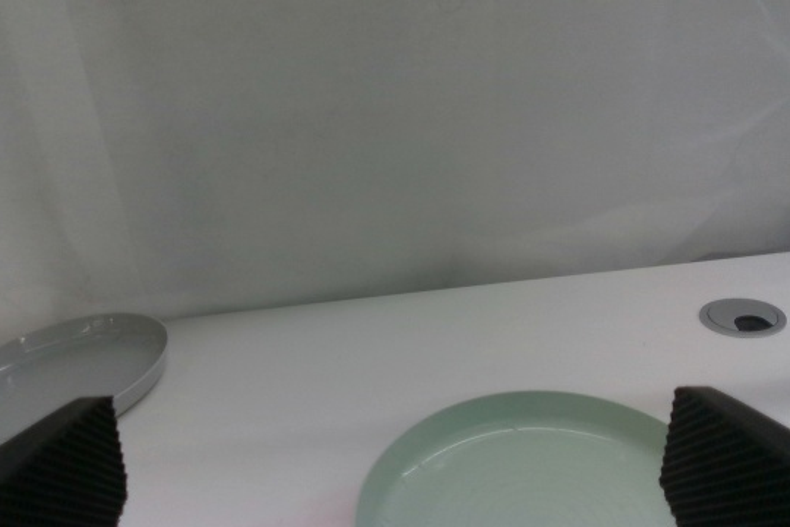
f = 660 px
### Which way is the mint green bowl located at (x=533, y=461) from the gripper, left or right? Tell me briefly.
The mint green bowl located at (x=533, y=461)? right.

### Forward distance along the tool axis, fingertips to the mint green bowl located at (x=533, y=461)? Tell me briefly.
21.9 cm more.

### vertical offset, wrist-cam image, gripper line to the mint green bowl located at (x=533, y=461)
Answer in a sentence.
Shift 16.4 cm down to line up.

